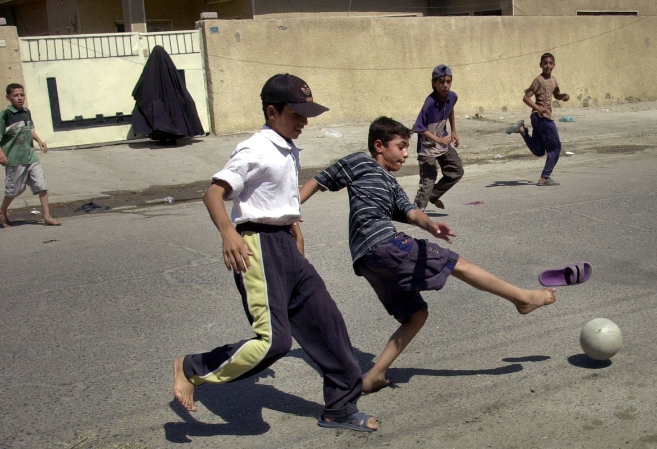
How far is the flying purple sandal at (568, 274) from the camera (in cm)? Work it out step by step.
Opposite edges: (539, 283), (592, 269)
True size ≈ 29.1 cm
Size in pixels = √((592 - 539)² + (283 - 269)²) = 55 px
Focal length ≈ 740 px
Distance from the camera = focal length · true size / size in pixels = 740 · 29.1 / 55 = 391.5 cm
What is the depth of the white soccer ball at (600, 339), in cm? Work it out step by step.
Opposite edges: (579, 339), (622, 339)
True size ≈ 24.2 cm
Size in pixels = 622 - 579 = 43 px
Distance from the camera = focal length · true size / size in pixels = 740 · 24.2 / 43 = 416.5 cm
